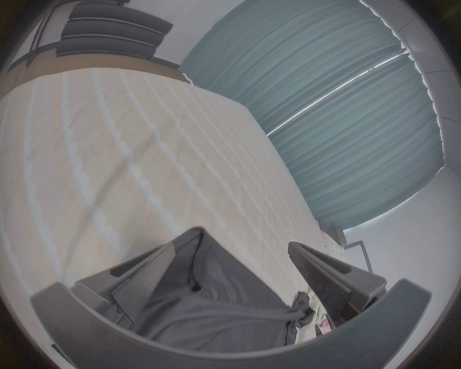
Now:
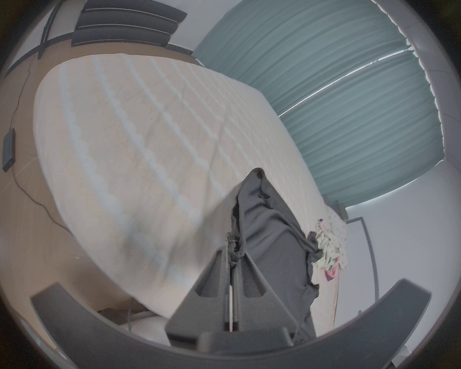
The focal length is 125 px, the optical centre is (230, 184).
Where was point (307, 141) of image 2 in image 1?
[300, 160]
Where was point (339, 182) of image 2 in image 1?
[336, 203]
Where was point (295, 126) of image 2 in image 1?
[287, 143]
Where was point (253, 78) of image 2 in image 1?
[241, 92]
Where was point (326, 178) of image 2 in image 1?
[321, 201]
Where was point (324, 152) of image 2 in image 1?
[319, 172]
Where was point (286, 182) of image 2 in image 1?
[265, 234]
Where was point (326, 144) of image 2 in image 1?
[321, 163]
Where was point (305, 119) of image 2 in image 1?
[298, 136]
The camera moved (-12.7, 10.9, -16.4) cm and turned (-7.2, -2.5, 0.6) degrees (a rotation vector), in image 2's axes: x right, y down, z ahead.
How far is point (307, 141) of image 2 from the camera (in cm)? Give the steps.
In image 1: (300, 160)
Lens distortion: too large to triangulate
Estimated depth ~ 138.4 cm
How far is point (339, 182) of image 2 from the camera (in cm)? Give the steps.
In image 1: (336, 203)
Lens distortion: too large to triangulate
Estimated depth ~ 142.0 cm
